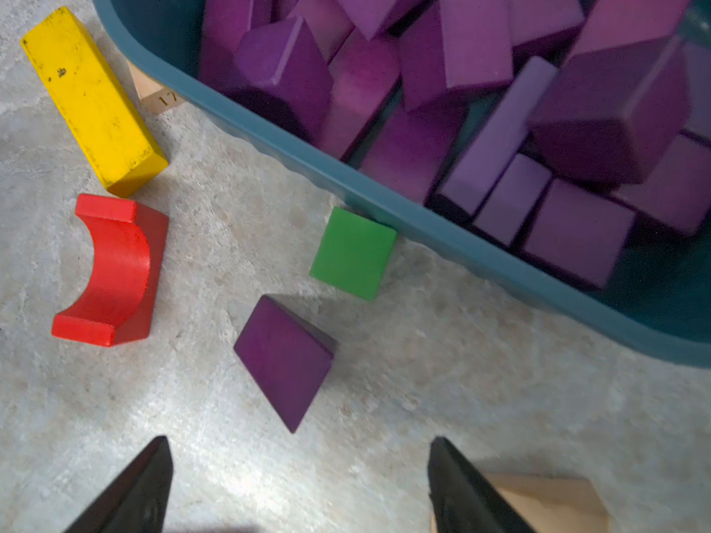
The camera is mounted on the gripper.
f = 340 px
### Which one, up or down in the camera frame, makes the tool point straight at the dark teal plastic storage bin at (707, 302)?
It's up.

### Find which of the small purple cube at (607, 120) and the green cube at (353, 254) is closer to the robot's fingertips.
I'd say the green cube.

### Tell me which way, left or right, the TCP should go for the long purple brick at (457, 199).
Right!

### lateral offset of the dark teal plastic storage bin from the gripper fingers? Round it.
Close to 0.12 m to the right.

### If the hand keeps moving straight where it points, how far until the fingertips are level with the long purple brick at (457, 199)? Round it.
Around 0.06 m to go.

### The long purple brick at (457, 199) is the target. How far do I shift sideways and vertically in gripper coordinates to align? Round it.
Move the gripper 0.05 m to the right and 0.05 m up.

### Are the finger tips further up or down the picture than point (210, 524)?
The finger tips are further up in the picture.

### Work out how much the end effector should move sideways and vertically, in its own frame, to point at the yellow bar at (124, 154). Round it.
The in-plane displacement from the gripper axis to the yellow bar at (124, 154) amounts to 0.08 m to the left and 0.06 m up.

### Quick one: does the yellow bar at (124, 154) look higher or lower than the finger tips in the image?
The yellow bar at (124, 154) is higher in the image.

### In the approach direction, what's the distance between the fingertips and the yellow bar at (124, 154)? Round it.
I'd say 0.09 m.

